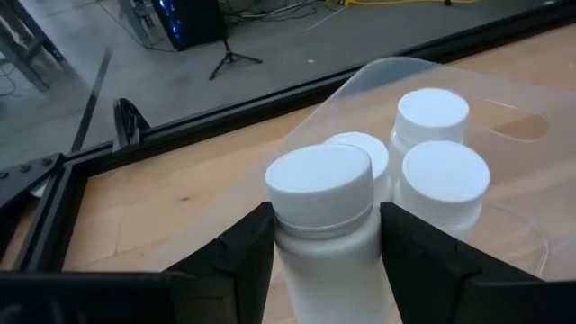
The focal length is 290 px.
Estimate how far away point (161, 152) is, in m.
0.283
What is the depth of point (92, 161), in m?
0.269
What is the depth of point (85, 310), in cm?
3.7
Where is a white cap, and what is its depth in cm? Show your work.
Position in the image: (319, 178)
Edges: (270, 197), (373, 184)
Span in pixels = √((373 − 270)² + (197 − 184)²) = 104 px
Actual span ≈ 3.3 cm
Distance from the camera = focal length × actual span ÷ span in pixels = 290 × 3.3 ÷ 104 = 9.2 cm
